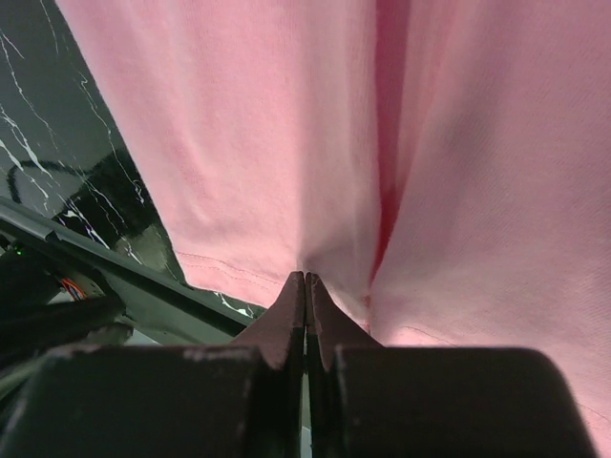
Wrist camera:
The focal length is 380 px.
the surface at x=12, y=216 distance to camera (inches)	13.6
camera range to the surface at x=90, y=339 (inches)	6.3
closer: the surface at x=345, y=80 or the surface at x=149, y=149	surface at x=345, y=80
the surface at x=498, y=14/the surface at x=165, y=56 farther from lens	surface at x=165, y=56
